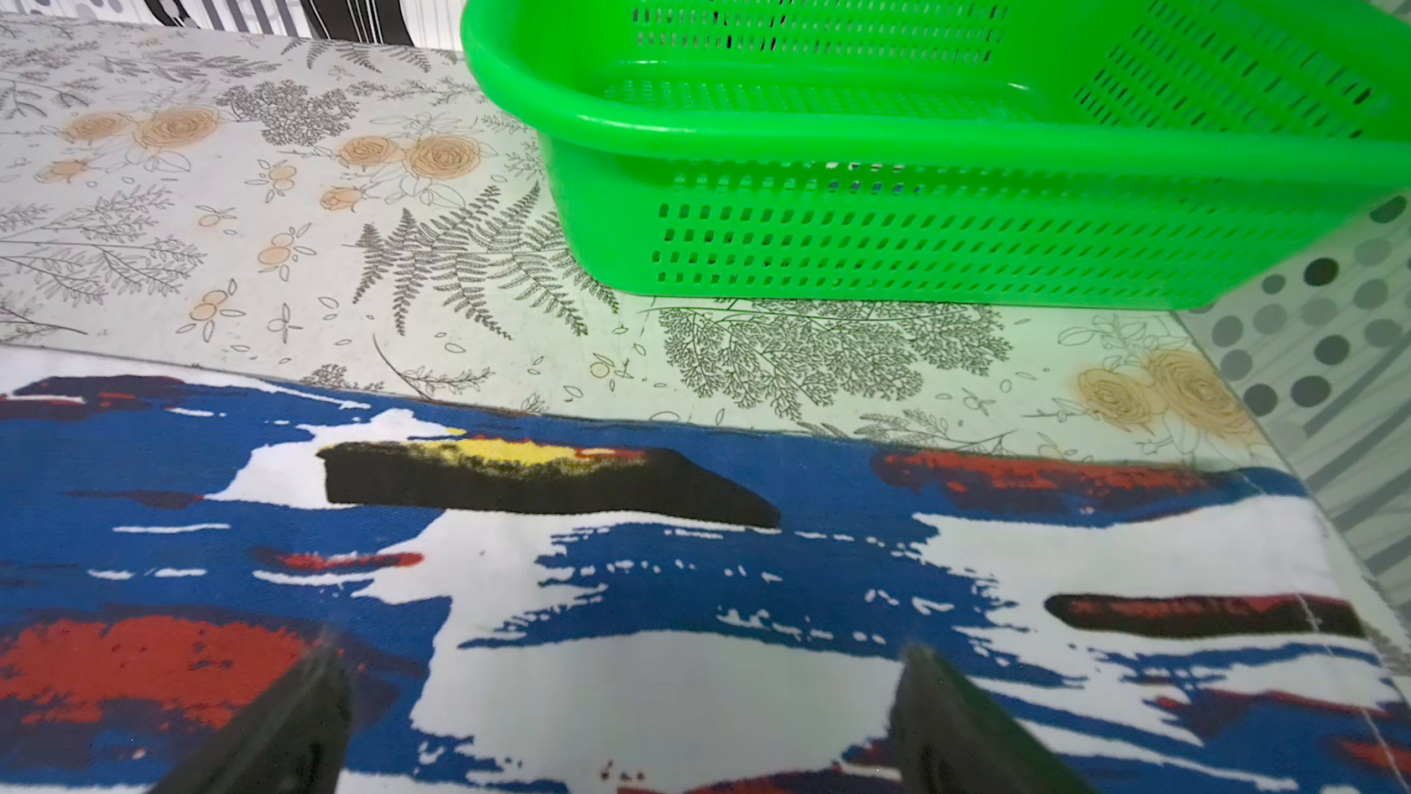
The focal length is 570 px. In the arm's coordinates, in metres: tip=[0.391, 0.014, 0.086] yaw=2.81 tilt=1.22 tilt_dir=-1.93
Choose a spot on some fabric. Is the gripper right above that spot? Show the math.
Fabric: pixel (621, 612)
Where the gripper would land: (605, 763)
Gap right in the picture ≈ 0.004 m
Gap up in the picture ≈ 0.035 m
Picture right, in the arm's axes = (cos(yaw), sin(yaw)) = (cos(2.81), sin(2.81)) = (-0.946, 0.326)
Picture up, in the arm's axes = (-sin(yaw), cos(yaw)) = (-0.326, -0.946)
Move = gap right × picture right + gap up × picture up = 0.004 × (-0.946, 0.326) + 0.035 × (-0.326, -0.946) = (-0.015, -0.032) m
Target = tip + move = (0.391, 0.014) + (-0.015, -0.032) = (0.376, -0.018) m
Distance to move = √((-0.015)² + (-0.032)²) = 0.035 m
Lined up (within 0.02 m)? 0.035 ≥ 0.02, so no
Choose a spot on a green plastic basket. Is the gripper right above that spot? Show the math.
Green plastic basket: pixel (850, 87)
Where the gripper would land: (605, 763)
Gap right in the picture ≈ 0.151 m
Gap up in the picture ≈ 0.343 m
Picture right, in the arm's axes = (cos(yaw), sin(yaw)) = (cos(2.81), sin(2.81)) = (-0.946, 0.326)
Picture up, in the arm's axes = (-sin(yaw), cos(yaw)) = (-0.326, -0.946)
Move = gap right × picture right + gap up × picture up = 0.151 × (-0.946, 0.326) + 0.343 × (-0.326, -0.946) = (-0.255, -0.275) m
Target = tip + move = (0.391, 0.014) + (-0.255, -0.275) = (0.136, -0.261) m
Distance to move = √((-0.255)² + (-0.275)²) = 0.375 m
Lined up (within 0.02 m)? 0.375 ≥ 0.02, so no
